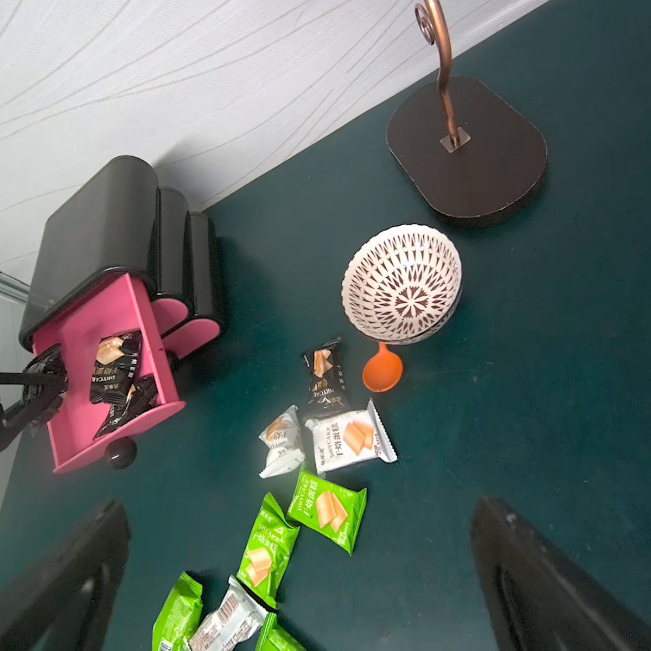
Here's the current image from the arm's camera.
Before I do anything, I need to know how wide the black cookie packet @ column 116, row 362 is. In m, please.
0.05 metres
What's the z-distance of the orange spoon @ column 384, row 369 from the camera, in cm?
37 centimetres
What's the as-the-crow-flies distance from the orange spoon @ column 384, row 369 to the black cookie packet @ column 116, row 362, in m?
0.29 metres
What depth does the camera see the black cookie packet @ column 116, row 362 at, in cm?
41 centimetres
